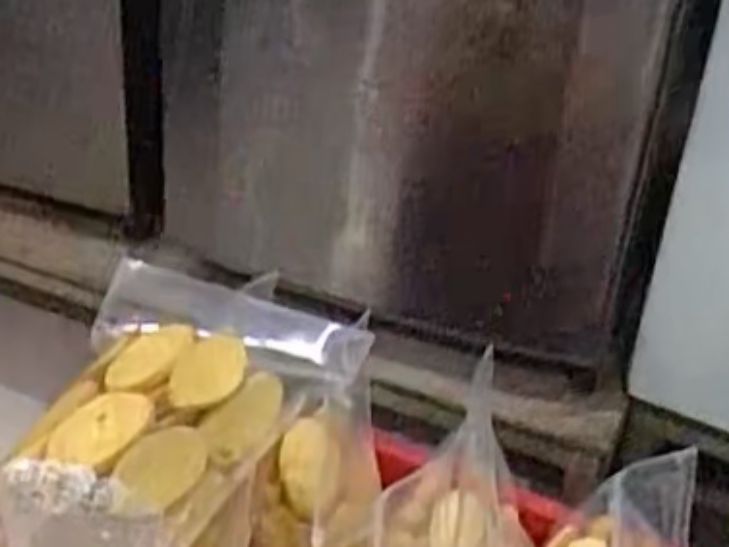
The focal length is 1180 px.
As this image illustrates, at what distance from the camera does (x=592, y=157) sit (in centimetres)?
114.5

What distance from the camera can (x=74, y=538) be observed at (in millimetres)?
656

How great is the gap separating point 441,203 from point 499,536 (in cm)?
74.0

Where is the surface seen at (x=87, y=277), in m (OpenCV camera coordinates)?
(-0.315, 0.005, 1.331)

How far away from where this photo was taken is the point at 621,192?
115.1 cm

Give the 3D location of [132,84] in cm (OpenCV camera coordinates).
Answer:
(-26.7, -21.8, 135.5)

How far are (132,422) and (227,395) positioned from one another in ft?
0.241

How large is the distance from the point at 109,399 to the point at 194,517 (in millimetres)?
88

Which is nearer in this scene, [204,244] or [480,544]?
[480,544]

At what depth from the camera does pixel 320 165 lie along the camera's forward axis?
1.410 metres

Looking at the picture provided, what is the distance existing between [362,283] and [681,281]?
0.426m

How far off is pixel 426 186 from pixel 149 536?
0.851 metres

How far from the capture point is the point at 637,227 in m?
1.163

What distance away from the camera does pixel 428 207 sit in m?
1.504

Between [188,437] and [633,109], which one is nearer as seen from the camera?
[188,437]

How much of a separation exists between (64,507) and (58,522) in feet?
0.058

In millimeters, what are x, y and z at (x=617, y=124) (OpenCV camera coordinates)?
(232, -136, 1087)

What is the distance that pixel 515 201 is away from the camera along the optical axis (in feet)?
4.834

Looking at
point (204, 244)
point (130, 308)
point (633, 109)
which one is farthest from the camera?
point (204, 244)

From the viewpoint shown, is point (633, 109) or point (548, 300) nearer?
point (633, 109)

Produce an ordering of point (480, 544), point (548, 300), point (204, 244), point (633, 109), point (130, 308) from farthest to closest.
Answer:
point (204, 244)
point (548, 300)
point (633, 109)
point (130, 308)
point (480, 544)

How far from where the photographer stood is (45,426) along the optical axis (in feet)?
2.263

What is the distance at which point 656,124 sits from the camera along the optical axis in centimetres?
110.8
